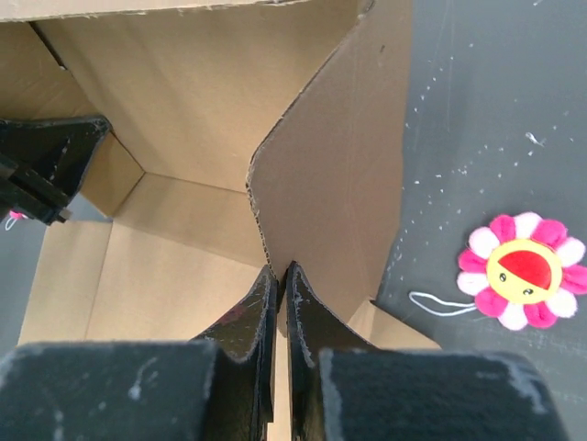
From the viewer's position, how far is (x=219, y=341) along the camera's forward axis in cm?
7.5

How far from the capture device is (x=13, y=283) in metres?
0.401

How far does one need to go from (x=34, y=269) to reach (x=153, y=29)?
0.330 meters

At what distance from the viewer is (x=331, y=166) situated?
139mm

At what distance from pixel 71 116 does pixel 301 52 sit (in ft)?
0.677

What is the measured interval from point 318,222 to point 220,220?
0.182 metres

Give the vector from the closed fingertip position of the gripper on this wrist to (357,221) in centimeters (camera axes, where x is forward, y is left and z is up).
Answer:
(3.4, -3.6, 2.1)

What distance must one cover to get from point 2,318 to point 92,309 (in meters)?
0.146

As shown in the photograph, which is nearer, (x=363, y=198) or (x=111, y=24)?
(x=363, y=198)

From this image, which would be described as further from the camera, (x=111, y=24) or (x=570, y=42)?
(x=570, y=42)

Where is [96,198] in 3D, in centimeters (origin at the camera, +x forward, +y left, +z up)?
(32.5, 17.9, 2.2)

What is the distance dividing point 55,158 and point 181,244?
0.117 meters

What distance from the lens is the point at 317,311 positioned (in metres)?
0.095

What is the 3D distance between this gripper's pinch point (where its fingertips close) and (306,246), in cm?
1.5

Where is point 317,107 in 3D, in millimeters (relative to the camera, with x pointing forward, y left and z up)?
(117, -8, 38)

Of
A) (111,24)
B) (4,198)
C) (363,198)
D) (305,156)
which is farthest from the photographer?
(4,198)

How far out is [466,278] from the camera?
0.236m

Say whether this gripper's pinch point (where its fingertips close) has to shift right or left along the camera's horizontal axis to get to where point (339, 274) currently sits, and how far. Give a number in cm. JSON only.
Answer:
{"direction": "right", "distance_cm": 2.8}

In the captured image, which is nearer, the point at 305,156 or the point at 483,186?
the point at 305,156

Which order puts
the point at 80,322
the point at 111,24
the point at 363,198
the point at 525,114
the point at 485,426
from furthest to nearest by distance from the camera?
1. the point at 80,322
2. the point at 525,114
3. the point at 111,24
4. the point at 363,198
5. the point at 485,426

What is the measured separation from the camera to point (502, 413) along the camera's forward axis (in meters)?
0.030

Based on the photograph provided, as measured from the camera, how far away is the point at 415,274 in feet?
0.841

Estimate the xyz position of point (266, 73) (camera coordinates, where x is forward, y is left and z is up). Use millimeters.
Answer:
(187, 14, 78)

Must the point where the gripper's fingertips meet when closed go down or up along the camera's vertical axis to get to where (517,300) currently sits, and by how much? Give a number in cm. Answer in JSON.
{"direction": "down", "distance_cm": 2.8}

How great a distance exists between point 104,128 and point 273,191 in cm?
24.5

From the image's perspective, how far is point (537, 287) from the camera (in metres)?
0.215

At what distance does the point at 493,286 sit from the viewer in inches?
8.91
